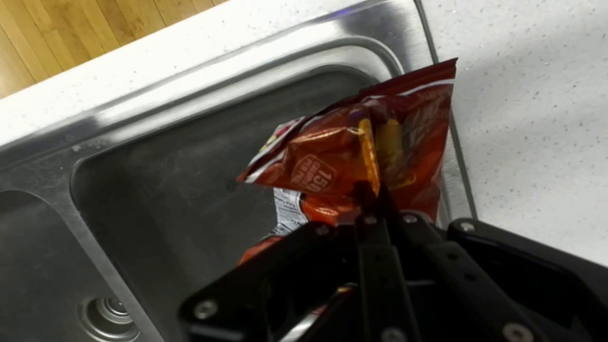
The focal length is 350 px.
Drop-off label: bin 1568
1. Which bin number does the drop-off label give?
Bin 1568
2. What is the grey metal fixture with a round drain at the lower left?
A sink
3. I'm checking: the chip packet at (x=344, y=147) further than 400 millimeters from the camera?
no
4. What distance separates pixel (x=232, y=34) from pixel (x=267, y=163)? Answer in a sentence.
They're about 190 millimeters apart.
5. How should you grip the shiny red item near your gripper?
Gently, without crushing it
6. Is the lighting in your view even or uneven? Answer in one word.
Uneven
